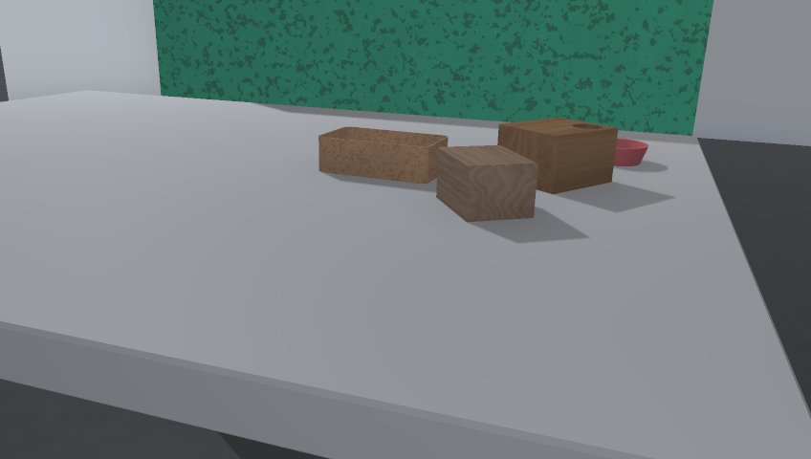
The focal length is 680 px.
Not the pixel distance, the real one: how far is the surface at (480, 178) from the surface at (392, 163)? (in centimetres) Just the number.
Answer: 12.4
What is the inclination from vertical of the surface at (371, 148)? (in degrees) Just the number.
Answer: 0
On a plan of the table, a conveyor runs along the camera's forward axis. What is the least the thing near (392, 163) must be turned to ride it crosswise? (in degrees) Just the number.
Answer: 21
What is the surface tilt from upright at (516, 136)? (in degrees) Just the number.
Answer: 0
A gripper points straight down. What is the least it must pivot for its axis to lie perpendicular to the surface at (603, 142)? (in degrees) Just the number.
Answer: 90
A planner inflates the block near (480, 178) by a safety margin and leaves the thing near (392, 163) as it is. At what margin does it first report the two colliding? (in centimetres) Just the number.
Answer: 4.1
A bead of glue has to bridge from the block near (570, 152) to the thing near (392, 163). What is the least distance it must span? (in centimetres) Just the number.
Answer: 4.5
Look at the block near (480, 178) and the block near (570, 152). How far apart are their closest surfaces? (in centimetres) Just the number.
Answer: 3.6
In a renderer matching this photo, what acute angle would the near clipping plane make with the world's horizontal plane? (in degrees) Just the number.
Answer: 72
